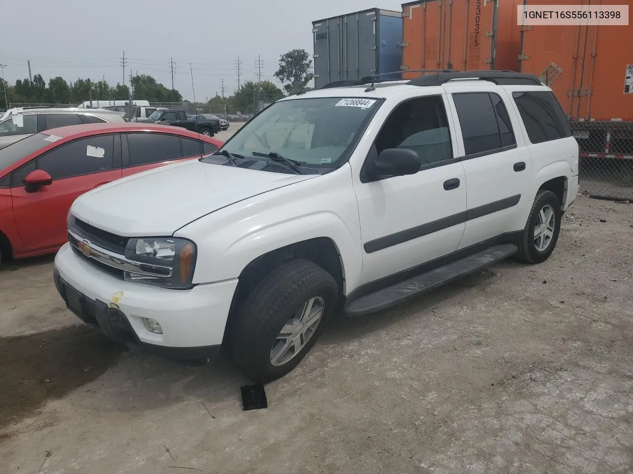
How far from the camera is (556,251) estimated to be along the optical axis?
234 inches

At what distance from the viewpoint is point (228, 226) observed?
112 inches

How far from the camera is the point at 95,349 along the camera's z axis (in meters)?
3.76

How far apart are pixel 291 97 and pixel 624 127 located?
720cm

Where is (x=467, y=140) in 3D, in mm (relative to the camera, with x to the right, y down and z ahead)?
(1229, -785, 4266)

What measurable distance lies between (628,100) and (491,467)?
28.1 feet

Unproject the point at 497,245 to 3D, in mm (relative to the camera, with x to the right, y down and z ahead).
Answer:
(1723, 78, 4969)

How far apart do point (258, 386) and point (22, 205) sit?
346 cm

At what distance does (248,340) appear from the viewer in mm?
2953

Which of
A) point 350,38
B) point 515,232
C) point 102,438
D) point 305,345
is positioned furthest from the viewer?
point 350,38

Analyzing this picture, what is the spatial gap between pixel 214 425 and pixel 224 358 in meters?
0.66

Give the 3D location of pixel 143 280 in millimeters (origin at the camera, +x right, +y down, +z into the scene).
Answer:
(-958, 239, 2889)

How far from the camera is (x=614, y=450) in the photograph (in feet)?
8.75

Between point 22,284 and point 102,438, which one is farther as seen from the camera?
point 22,284

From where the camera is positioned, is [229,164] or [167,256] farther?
[229,164]

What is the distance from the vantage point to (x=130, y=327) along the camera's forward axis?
2855 mm

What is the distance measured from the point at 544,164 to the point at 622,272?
1364mm

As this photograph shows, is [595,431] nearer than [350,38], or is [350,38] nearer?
[595,431]

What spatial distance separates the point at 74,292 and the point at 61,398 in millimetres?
648

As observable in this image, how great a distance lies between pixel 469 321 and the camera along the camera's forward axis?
13.7ft

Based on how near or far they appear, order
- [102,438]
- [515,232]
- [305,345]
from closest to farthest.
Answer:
[102,438] → [305,345] → [515,232]

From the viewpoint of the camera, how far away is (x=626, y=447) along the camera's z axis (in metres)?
2.68

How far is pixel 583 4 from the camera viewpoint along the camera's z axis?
29.6 ft
